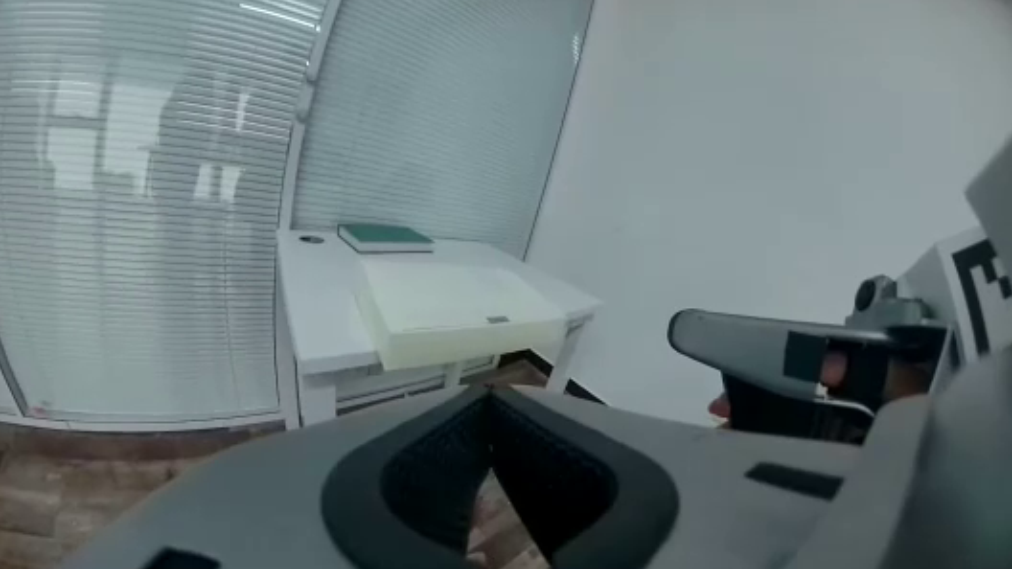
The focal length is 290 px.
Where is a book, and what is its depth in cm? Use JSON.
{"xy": [386, 238], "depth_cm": 81.0}
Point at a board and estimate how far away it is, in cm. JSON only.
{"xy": [455, 303], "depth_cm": 44.2}
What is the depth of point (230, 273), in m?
0.681
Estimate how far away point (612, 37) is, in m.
1.171
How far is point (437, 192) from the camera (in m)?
1.049
